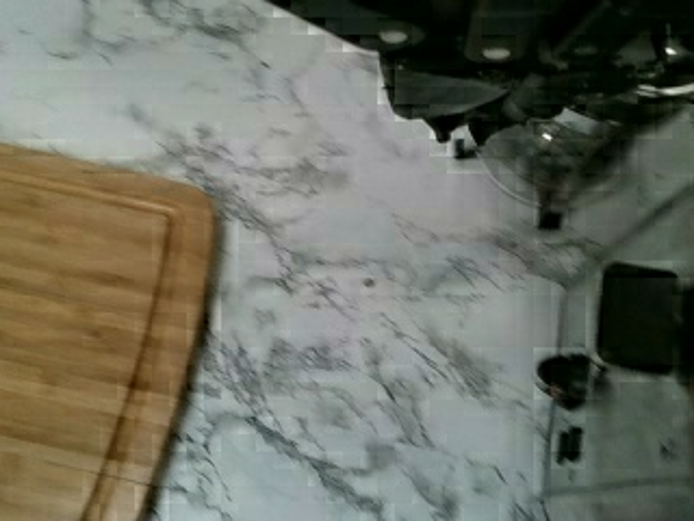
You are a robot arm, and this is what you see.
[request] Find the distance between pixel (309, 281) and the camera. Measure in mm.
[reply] 395 mm
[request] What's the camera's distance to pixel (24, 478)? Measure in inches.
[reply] 13.0 in
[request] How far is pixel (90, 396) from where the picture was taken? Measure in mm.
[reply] 346 mm
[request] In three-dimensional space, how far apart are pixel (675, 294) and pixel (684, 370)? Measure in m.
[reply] 0.028 m
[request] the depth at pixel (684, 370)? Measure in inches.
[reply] 9.2 in
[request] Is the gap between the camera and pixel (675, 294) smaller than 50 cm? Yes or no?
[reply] yes
